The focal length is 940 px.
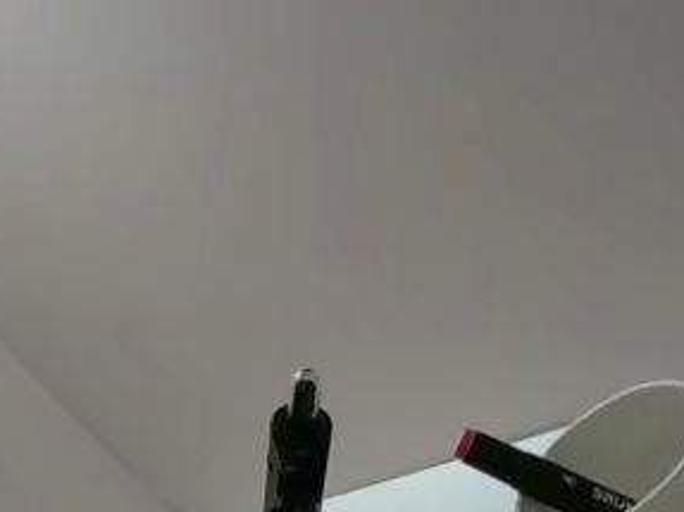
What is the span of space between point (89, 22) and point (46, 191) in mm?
173

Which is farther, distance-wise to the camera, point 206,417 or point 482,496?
point 206,417

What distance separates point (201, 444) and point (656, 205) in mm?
490

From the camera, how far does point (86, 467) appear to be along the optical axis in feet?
3.008

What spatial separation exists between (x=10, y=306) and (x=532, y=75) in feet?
1.852

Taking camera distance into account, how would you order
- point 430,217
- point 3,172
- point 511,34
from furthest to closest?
point 3,172, point 430,217, point 511,34

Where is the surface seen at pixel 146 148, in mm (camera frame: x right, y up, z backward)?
(-145, 79, -695)

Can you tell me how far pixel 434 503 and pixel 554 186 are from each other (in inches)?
10.65

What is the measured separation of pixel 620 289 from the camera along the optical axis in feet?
2.017

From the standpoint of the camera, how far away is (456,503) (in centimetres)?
69.4

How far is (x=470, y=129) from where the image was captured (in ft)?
1.930

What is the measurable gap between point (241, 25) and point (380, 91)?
10.0 centimetres

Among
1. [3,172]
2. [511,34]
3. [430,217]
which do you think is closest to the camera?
[511,34]

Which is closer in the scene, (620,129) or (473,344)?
(620,129)

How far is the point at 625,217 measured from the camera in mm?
586

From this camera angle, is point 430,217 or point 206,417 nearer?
point 430,217

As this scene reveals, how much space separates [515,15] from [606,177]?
0.115 m

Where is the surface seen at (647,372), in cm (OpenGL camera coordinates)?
(20.7, -8.0, -63.9)

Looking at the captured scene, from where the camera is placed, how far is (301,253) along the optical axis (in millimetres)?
689

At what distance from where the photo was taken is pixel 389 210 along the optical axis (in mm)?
644

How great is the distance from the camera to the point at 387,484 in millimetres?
791

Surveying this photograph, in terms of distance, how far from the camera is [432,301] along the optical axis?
2.208 ft

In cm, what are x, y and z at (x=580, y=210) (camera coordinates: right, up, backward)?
(14.9, 2.8, -59.4)
